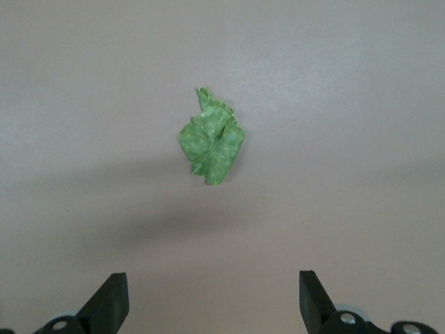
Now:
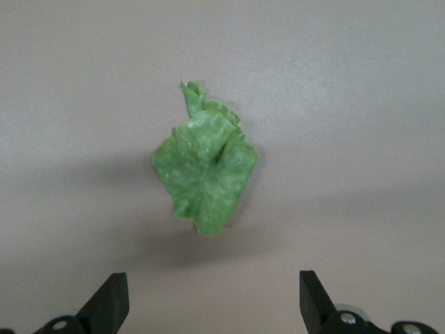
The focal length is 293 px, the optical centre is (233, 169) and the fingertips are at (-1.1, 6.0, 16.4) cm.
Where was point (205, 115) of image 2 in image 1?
[211, 109]
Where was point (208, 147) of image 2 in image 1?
[214, 129]
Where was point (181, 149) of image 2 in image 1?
[197, 130]
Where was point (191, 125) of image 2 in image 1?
[203, 115]
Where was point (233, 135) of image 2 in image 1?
[229, 121]
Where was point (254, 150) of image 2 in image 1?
[242, 131]
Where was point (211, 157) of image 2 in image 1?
[215, 135]
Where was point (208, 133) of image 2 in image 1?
[214, 120]
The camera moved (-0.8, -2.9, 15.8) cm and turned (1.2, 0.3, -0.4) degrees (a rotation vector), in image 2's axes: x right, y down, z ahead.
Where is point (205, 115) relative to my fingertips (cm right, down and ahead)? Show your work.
Same point in image 1: (211, 109)
Lens distortion: small
Corrected for the turn = (211, 109) rotated by (-1.2, -0.3, 0.4) degrees = (210, 115)
Disparity in x = 210 - 205 = 5 px, too small to triangulate
Depth ≈ 25.5 cm
Right of the camera = (x - centre x) × depth / focal length = (205 - 233) × 25.5 / 293 = -2.4 cm
Down from the camera = (y - centre y) × depth / focal length = (115 - 169) × 25.5 / 293 = -4.7 cm
From the fingertips = (right, down, depth) - fingertips = (-2.4, -4.7, 25.5) - (-1.1, 6.0, 16.4) = (-1.3, -10.7, 9.1) cm
Between the fingers? no
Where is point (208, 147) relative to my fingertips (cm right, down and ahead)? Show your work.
Same point in image 1: (214, 129)
Lens distortion: small
Corrected for the turn = (214, 129) rotated by (-1.2, -0.3, 0.4) degrees = (213, 135)
Disparity in y = 135 - 147 = -12 px
Pixels from centre = 135 - 169 = -34 px
Depth = (focal length × move down - pixels from centre × move ahead) / disparity = (293 × (-2.9) - (-34) × 15.8) / (-12) = (-849.7 - (-537.2)) / (-12) = -312.5 / (-12) = 26.0 cm
Right of the camera = (x - centre x) × depth / focal length = (208 - 233) × 26.0 / 293 = -2.2 cm
Down from the camera = (y - centre y) × depth / focal length = (147 - 169) × 26.0 / 293 = -2.0 cm
From the fingertips = (right, down, depth) - fingertips = (-2.2, -2.0, 26.0) - (-1.1, 6.0, 16.4) = (-1.1, -8.0, 9.6) cm
Between the fingers? no
